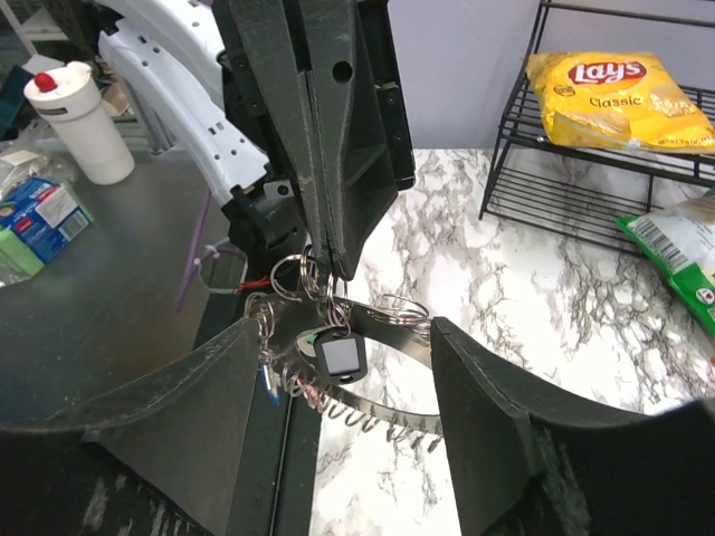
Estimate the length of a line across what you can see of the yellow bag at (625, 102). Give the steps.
Real size: about 16.0 cm
Opposite edges: (540, 102), (692, 102)
Size in pixels = 692 - 540 = 152 px
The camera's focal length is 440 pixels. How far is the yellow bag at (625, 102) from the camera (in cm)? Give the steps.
Distance from the camera = focal length * real size / size in pixels = 440 * 16.0 / 152 = 46.3 cm
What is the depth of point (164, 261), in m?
0.608
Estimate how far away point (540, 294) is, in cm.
54.8
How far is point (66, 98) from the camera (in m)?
0.589
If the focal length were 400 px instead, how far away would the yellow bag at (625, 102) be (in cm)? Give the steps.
Distance from the camera = focal length * real size / size in pixels = 400 * 16.0 / 152 = 42.1 cm
